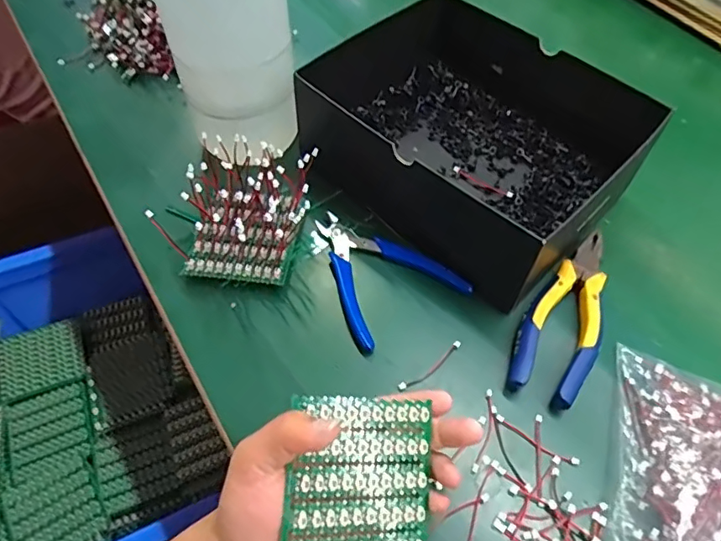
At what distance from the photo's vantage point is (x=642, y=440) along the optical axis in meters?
0.359

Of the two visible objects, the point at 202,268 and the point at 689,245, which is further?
the point at 689,245

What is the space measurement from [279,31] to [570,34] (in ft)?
1.653

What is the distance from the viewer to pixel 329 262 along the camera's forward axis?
17.13 inches

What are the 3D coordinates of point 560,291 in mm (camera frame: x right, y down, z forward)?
(149, 16, 403)

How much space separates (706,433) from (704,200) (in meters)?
0.595

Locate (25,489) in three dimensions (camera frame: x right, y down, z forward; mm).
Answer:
(-337, 220, 556)

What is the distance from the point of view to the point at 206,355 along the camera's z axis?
1.321 feet

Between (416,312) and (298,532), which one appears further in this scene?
(416,312)

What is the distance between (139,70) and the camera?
1.861 ft

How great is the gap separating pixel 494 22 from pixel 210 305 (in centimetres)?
35.1

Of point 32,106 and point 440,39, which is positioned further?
point 32,106

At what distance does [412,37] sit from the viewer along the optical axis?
522 mm

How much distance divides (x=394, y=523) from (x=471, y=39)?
1.397 ft

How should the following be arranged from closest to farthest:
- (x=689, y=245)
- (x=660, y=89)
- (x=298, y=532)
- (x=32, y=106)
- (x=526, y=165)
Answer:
(x=298, y=532), (x=526, y=165), (x=660, y=89), (x=689, y=245), (x=32, y=106)

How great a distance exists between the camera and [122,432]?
0.595 meters

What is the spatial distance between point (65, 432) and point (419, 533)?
1.519 feet

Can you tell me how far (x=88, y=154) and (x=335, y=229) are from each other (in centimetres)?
25.0

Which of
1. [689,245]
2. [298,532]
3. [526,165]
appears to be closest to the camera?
[298,532]

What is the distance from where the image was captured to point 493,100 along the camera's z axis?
0.527 m

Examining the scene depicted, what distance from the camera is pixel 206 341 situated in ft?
1.333

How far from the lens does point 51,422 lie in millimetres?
602

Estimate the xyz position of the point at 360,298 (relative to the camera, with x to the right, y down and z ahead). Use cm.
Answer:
(0.0, 2.1, 41.2)
